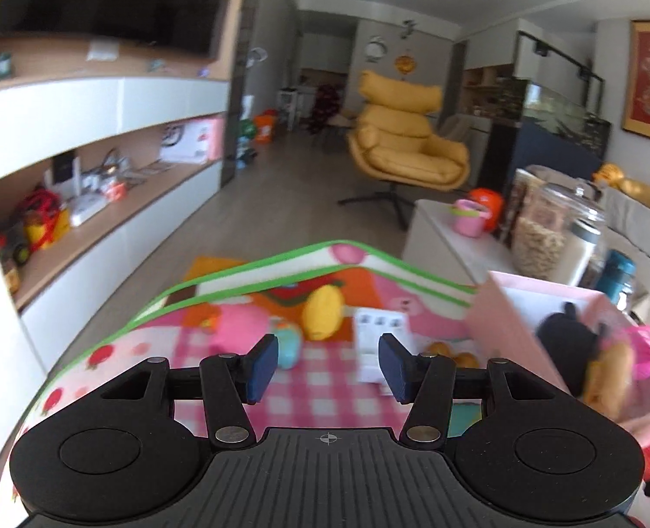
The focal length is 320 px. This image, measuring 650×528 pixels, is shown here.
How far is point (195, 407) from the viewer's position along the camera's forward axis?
0.18m

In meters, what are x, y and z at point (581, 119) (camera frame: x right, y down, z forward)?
(2.105, -1.185, 1.837)

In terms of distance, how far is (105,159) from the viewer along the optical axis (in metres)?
1.21

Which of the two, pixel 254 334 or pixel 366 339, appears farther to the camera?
pixel 366 339

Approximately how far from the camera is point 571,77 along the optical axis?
2.17 m

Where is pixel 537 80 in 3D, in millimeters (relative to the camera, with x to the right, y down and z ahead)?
(2528, -2183, 2789)

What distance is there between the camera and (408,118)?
2216 mm

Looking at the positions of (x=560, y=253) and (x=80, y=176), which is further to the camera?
(x=80, y=176)

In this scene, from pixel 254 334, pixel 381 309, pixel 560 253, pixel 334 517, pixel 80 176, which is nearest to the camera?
pixel 334 517

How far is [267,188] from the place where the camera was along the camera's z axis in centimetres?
234.2

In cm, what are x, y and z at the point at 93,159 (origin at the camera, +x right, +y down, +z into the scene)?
(-103.2, -46.5, 112.4)

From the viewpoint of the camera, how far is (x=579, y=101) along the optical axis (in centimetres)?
212.2

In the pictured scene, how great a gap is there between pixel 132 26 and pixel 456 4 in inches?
185.02

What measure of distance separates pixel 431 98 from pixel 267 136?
2376 mm

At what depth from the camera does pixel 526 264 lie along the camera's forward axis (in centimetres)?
72.5

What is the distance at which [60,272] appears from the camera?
27.83 inches

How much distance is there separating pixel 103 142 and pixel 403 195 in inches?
82.91

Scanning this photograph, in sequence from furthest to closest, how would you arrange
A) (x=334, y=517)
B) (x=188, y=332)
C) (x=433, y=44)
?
1. (x=433, y=44)
2. (x=188, y=332)
3. (x=334, y=517)

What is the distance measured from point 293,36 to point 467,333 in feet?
20.05

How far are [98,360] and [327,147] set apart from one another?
13.804ft

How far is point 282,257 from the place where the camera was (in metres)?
0.38

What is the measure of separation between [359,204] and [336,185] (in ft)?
1.40
